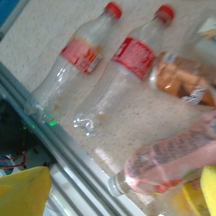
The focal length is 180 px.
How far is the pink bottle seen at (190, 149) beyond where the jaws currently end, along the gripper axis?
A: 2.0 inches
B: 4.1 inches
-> B
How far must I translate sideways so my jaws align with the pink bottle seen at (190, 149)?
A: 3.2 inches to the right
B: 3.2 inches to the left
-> A
